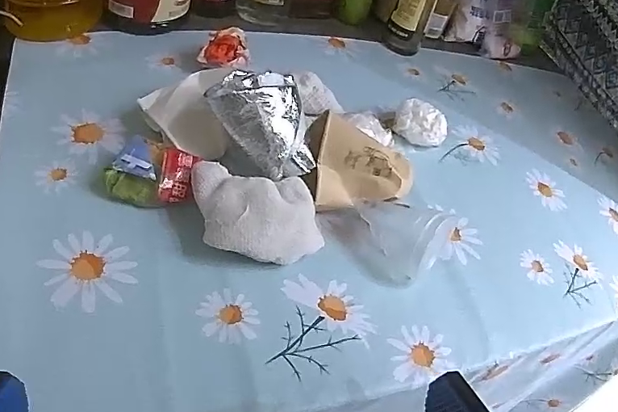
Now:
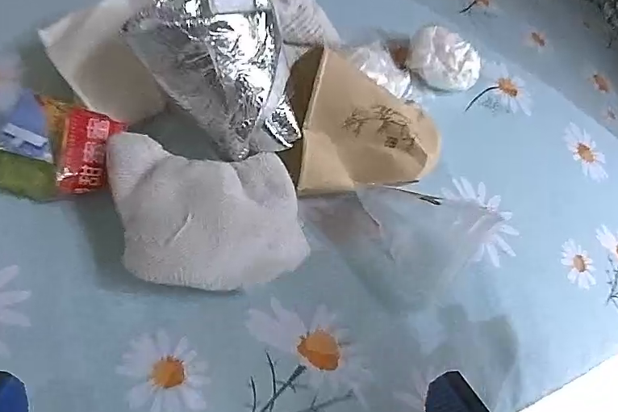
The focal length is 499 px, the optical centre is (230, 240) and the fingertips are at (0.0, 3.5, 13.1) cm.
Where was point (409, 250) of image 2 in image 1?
[396, 248]
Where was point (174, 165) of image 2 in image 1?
[236, 180]
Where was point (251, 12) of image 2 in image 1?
[282, 86]
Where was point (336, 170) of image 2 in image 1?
[340, 193]
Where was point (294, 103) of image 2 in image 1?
[310, 145]
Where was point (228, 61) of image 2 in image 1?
[270, 116]
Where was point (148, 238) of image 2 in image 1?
[221, 222]
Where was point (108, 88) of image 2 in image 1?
[191, 135]
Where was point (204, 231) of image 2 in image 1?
[256, 219]
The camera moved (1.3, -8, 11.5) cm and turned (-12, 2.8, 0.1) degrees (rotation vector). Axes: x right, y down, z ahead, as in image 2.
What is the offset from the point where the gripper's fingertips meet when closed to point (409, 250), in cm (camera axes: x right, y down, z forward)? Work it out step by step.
In image 1: (396, 248)
Lens distortion: small
Without the rotation = (396, 248) rotated by (12, -2.8, -0.1) degrees = (372, 143)
Parallax in y = 143 - 250 = -107 px
Pixels from centre = 143 - 240 = -97 px
Depth = (focal length * move down - pixels from centre * move ahead) / parallax = (499 * (-8) - (-97) * 11.5) / (-107) = (-3992 - (-1115.5)) / (-107) = -2876.5 / (-107) = 26.9 cm
Right of the camera: about 10.1 cm
Down from the camera: about 0.6 cm
Offset = (right, down, depth) - fingertips = (10.1, 0.6, 26.9) - (0.0, 3.5, 13.1) = (10.1, -2.9, 13.8) cm
Between the fingers? no
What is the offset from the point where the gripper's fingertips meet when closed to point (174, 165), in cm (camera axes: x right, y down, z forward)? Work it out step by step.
In image 1: (236, 180)
Lens distortion: small
Without the rotation = (236, 180) rotated by (12, -2.8, -0.1) degrees = (211, 69)
Parallax in y = 69 - 165 = -96 px
Pixels from centre = 69 - 240 = -171 px
Depth = (focal length * move down - pixels from centre * move ahead) / parallax = (499 * (-8) - (-171) * 11.5) / (-96) = (-3992 - (-1966.5)) / (-96) = -2025.5 / (-96) = 21.1 cm
Right of the camera = (x - centre x) * depth / focal length = (174 - 230) * 21.1 / 499 = -2.4 cm
Down from the camera = (y - centre y) * depth / focal length = (165 - 240) * 21.1 / 499 = -3.2 cm
Offset = (right, down, depth) - fingertips = (-2.4, -3.2, 21.1) - (0.0, 3.5, 13.1) = (-2.4, -6.7, 8.0) cm
Between the fingers? no
